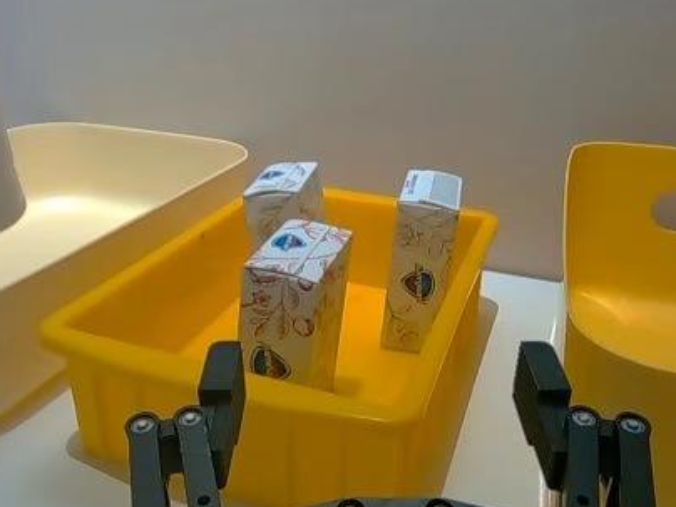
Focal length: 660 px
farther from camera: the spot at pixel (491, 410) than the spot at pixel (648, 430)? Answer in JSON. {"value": true}
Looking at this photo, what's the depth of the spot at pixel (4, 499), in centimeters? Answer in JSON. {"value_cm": 30.3}
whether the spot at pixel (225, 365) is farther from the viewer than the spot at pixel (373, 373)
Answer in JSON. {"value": false}
